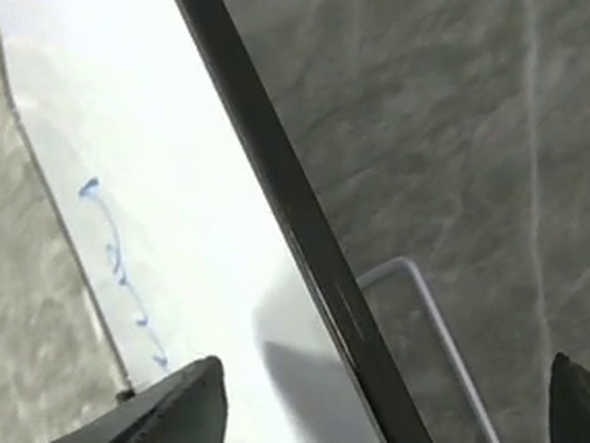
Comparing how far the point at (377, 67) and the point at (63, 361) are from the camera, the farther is the point at (63, 361).
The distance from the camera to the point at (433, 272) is 13 inches.
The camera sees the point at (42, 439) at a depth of 19 inches.
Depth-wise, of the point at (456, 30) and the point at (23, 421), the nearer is the point at (456, 30).
